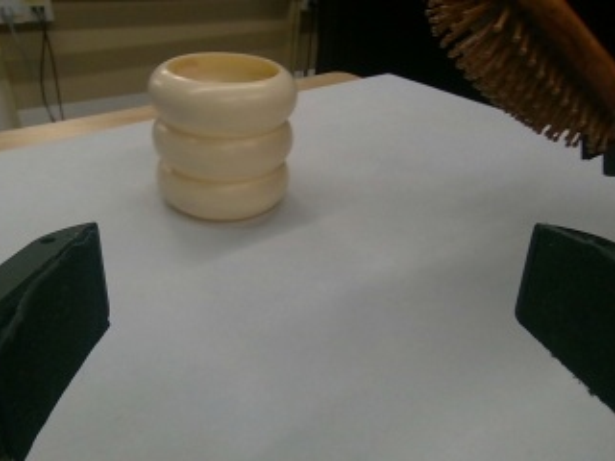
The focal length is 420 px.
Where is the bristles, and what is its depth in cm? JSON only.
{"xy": [523, 66], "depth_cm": 19.8}
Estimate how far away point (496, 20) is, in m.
0.188
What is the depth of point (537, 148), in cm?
45.2
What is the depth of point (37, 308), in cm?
6.7
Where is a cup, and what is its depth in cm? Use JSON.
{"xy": [221, 135], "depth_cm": 26.7}
